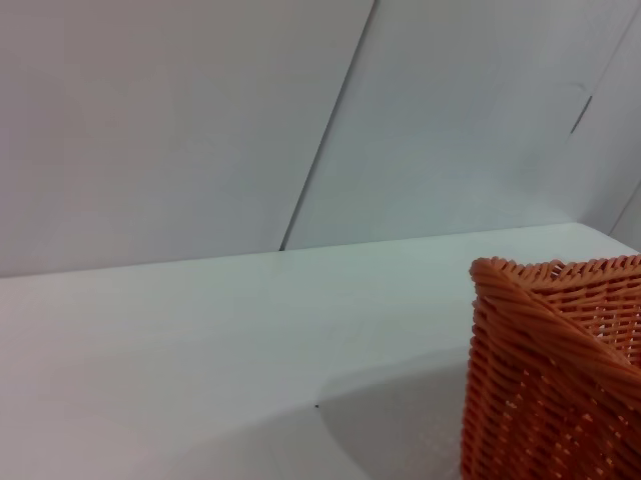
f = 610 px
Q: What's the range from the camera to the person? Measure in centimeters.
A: Can't see any person
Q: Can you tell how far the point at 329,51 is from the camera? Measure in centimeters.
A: 34.5
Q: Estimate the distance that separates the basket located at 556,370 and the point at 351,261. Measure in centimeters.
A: 24.8
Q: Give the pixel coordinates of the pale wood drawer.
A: Pale wood drawer not found
